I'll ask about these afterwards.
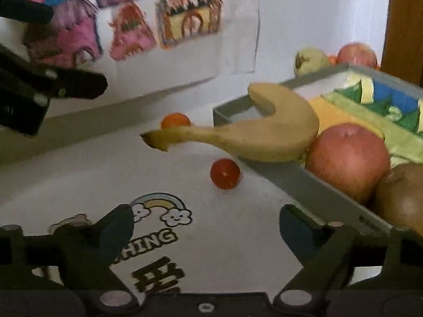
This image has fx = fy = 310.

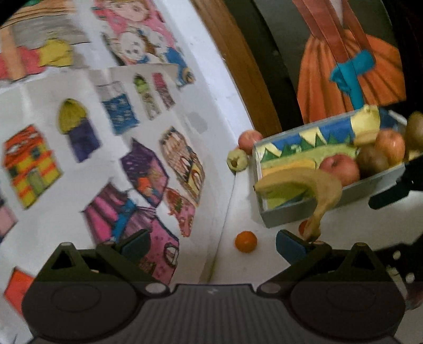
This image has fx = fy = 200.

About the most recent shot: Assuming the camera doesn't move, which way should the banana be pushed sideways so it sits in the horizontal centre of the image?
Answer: Left.
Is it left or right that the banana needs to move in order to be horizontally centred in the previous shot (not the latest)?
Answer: Left.
